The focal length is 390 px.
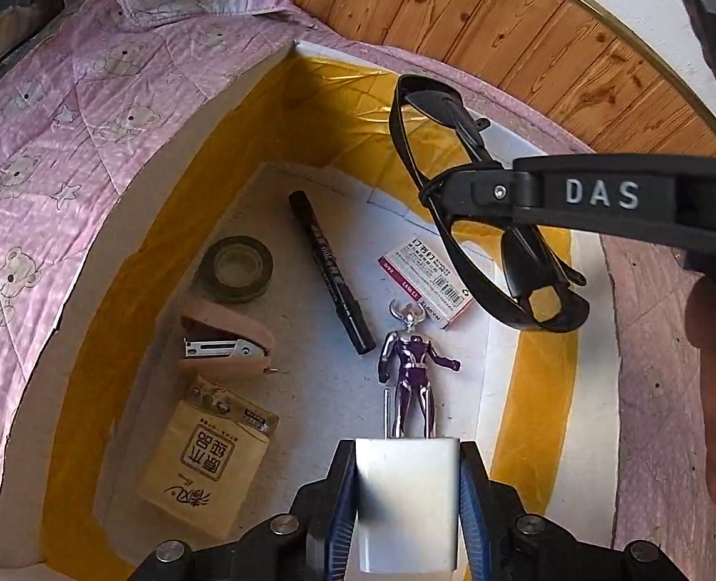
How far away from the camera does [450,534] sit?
0.09 meters

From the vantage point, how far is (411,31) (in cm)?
47.6

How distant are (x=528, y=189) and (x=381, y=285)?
0.20 metres

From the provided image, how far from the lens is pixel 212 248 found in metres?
0.26

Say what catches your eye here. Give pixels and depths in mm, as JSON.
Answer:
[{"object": "tape roll", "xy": [235, 268], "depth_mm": 257}, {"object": "brown tissue pack", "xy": [207, 461], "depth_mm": 177}, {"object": "pink stapler", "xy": [224, 344], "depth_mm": 217}, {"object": "staple packet", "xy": [424, 282], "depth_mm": 292}, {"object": "black marker", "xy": [331, 278], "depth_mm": 270}, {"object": "white charger block", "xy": [407, 501], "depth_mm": 97}]

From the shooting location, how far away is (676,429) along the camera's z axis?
33.9 cm

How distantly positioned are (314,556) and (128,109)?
419 millimetres

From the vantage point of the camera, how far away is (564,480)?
0.499 feet

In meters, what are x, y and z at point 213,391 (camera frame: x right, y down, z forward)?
(-0.081, 0.053, 0.198)

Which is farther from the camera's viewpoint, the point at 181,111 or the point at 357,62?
the point at 181,111

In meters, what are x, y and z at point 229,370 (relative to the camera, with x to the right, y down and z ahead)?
(-0.076, 0.044, 0.214)

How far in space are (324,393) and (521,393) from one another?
129 mm

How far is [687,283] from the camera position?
56.8 cm

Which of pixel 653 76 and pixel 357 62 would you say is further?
pixel 653 76

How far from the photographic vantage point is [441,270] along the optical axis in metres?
0.30

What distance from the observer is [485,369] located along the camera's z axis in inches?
11.17

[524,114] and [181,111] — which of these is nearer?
[181,111]

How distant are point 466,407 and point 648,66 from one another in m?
0.57
